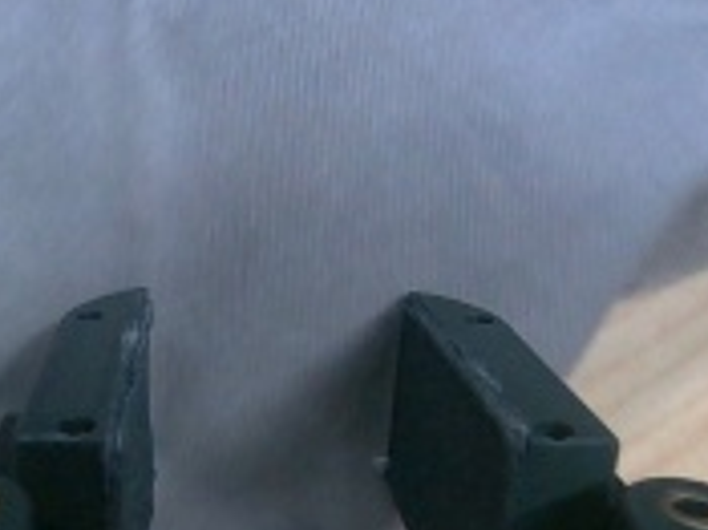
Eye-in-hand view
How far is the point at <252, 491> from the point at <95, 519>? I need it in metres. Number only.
0.032
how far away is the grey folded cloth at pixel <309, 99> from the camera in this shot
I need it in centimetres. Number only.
12.1
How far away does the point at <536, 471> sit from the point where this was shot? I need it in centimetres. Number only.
7.6
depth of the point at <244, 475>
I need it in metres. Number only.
0.101
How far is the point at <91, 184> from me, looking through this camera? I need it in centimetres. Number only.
10.9
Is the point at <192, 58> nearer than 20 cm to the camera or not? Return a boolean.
True
